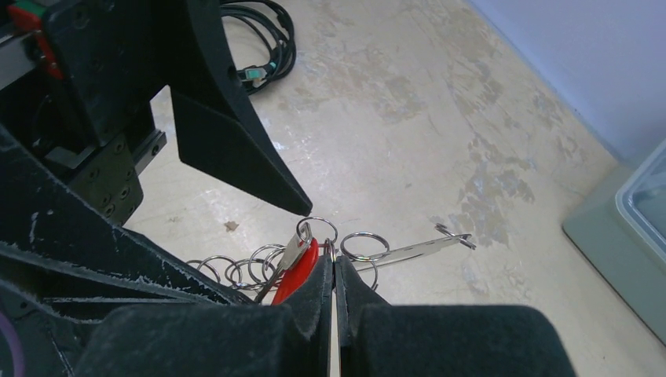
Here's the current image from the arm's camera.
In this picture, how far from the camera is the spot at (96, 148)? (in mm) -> It's about 124 millimeters away.
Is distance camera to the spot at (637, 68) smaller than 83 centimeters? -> Yes.
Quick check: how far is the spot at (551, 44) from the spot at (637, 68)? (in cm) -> Best guess: 12.9 centimeters.
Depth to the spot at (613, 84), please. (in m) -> I'd estimate 0.530 meters.
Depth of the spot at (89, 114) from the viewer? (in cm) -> Depth: 11.0 centimeters.
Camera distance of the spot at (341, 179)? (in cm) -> Looks like 46.3 centimeters.
